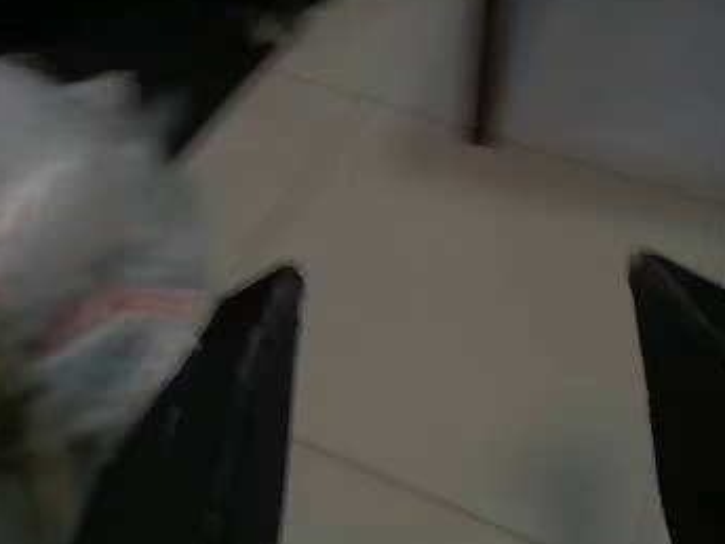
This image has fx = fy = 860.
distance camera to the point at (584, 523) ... 86 centimeters
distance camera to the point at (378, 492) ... 88 centimeters
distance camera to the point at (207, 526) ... 7 centimeters
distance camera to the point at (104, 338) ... 89 centimeters
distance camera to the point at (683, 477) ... 9 centimeters
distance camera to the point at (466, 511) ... 87 centimeters
